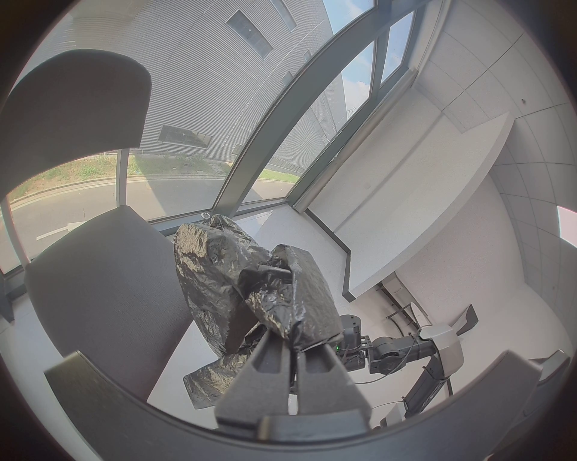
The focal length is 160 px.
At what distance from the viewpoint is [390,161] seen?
6.674 ft

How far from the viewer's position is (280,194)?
2222 mm

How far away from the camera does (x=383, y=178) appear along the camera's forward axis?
2152mm

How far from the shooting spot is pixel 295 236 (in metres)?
1.879

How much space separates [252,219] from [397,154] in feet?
7.714

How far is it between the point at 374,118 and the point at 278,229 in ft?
6.619

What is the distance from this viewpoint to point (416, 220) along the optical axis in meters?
1.396

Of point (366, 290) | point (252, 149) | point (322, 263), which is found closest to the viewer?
point (252, 149)

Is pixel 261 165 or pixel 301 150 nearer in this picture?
pixel 261 165

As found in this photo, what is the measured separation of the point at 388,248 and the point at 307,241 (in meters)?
0.983

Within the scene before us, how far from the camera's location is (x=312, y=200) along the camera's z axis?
8.076 feet

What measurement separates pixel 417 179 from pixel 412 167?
199 millimetres

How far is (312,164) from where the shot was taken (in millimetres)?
2210

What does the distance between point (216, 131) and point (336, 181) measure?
2142 mm

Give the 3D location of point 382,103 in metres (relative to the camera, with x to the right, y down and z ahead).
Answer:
(1.290, -1.757, 1.562)

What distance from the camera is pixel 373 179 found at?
7.303ft

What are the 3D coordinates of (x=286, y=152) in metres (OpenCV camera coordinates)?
(-0.030, -0.759, 1.400)

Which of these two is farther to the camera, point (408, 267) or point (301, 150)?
point (408, 267)

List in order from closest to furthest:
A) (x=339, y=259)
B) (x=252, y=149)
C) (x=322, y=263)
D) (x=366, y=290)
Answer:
(x=252, y=149), (x=366, y=290), (x=322, y=263), (x=339, y=259)

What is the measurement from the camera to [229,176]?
101.8 centimetres

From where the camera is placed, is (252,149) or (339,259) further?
(339,259)

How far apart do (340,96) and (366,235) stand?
2.070 m

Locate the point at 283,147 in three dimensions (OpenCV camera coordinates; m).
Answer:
(-0.052, -0.751, 1.305)
